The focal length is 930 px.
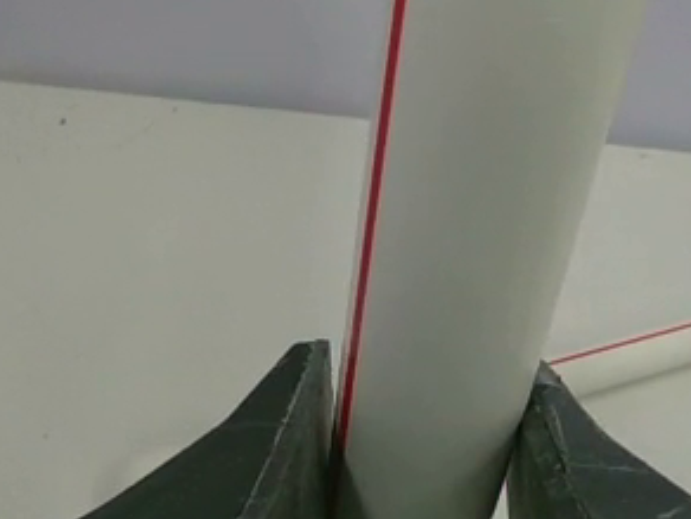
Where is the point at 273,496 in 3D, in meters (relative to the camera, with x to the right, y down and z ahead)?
(-0.007, 0.023, 0.089)

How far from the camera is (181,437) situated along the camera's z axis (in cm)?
44.8

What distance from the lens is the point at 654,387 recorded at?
1.644ft

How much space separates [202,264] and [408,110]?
0.464 m

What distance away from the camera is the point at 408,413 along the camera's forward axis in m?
0.109

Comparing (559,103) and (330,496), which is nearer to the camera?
(559,103)

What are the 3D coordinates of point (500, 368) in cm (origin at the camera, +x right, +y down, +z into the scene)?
(1.8, 1.2, 10.4)

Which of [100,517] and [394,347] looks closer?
[100,517]

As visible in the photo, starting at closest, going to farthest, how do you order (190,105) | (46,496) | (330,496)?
(330,496) < (46,496) < (190,105)

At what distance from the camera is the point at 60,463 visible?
0.430 m

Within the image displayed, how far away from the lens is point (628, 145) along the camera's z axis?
28.11 inches

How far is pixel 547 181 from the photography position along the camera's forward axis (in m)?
0.089

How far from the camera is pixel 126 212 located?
578 mm

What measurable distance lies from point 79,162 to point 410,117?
0.555 meters

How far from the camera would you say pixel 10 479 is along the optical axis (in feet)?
1.380

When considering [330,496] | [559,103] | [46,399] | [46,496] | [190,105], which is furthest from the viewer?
[190,105]

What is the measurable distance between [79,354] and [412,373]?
40.4 centimetres

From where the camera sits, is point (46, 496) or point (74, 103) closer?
point (46, 496)

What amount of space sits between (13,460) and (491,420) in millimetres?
367

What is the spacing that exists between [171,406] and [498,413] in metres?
0.371

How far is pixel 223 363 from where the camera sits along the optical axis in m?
0.486

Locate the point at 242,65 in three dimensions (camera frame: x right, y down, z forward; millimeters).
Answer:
(-74, -140, 675)

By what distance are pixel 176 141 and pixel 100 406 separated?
0.239 meters
